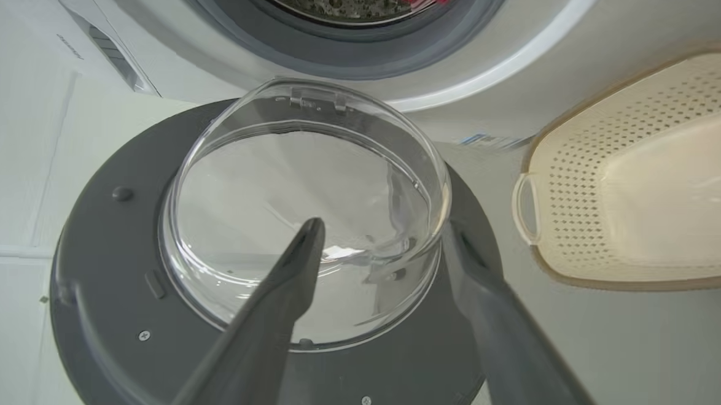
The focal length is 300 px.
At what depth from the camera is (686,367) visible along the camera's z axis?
33.2 cm

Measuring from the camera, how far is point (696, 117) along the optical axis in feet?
0.997

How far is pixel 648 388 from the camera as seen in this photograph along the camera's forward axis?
1.204 ft

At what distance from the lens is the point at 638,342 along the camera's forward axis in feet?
1.290

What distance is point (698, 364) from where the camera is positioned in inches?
12.63
